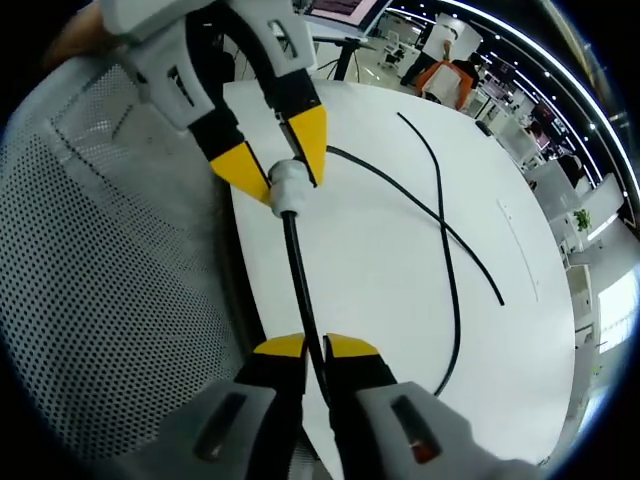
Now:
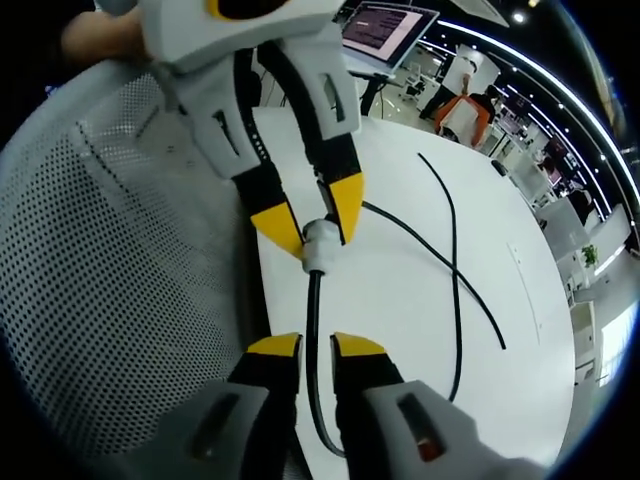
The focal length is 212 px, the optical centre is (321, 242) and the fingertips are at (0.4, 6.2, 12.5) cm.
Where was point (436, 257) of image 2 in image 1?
[421, 209]
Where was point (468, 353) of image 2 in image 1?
[465, 312]
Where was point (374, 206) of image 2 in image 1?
[348, 154]
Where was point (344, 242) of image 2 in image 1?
[315, 184]
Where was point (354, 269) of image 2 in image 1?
[333, 222]
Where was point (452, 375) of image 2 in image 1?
[451, 342]
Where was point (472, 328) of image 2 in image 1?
[466, 281]
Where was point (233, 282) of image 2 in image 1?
[217, 261]
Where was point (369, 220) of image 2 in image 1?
[346, 172]
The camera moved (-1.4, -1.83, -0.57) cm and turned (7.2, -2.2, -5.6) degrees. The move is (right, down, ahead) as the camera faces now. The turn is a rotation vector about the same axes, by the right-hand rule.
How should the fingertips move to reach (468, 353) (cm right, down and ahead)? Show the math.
Same point in image 1: (465, 312)
Lens distortion: too large to triangulate
Estimated depth ~ 22.2 cm
Right of the camera ~ 21.6 cm
Down from the camera ~ 16.3 cm
Offset = (right, down, depth) - fingertips = (21.6, 16.3, 22.2) - (0.4, 6.2, 12.5) = (21.2, 10.1, 9.7) cm
Is that point where the fingertips would close? no
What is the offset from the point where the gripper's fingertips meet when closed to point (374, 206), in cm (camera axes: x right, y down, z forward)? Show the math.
Same point in image 1: (348, 154)
Lens distortion: too large to triangulate
Estimated depth ~ 31.1 cm
Right of the camera ~ 8.1 cm
Down from the camera ~ -5.4 cm
Offset = (right, down, depth) - fingertips = (8.1, -5.4, 31.1) - (0.4, 6.2, 12.5) = (7.7, -11.6, 18.6) cm
Is that point where the fingertips would close? no
